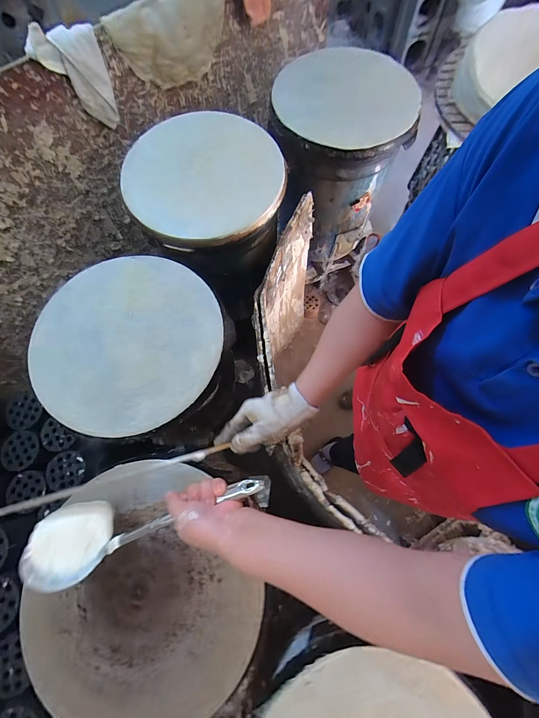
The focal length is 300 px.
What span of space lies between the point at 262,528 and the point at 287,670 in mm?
321

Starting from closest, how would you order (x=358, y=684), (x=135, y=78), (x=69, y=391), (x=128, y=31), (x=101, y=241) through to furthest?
(x=358, y=684) → (x=69, y=391) → (x=128, y=31) → (x=135, y=78) → (x=101, y=241)

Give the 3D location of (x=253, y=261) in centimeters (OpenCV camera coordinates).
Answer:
(-4.6, -28.0, 85.1)

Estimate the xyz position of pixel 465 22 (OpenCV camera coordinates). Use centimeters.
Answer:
(116.6, -199.9, 176.5)

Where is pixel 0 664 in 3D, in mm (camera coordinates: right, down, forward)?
(-520, 591, 574)

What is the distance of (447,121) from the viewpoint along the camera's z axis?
839 millimetres

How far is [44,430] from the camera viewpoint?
0.801m

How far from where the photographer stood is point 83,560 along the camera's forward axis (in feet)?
1.347

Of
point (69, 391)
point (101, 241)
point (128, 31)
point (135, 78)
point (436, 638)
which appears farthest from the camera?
point (101, 241)

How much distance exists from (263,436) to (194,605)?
0.938 feet

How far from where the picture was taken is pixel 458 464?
0.925ft

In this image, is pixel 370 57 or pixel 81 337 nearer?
pixel 81 337

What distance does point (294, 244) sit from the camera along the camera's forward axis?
35.14 inches

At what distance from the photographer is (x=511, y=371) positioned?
0.742 feet

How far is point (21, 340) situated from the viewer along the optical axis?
1.175 m

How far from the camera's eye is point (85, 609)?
1.547ft

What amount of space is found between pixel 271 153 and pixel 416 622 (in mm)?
893

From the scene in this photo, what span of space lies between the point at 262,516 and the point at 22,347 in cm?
133.2

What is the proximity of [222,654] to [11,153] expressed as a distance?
45.39 inches

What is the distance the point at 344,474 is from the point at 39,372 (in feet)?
3.716

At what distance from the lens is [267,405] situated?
0.456 meters

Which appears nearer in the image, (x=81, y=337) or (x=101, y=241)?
(x=81, y=337)

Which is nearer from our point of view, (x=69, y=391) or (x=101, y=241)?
(x=69, y=391)
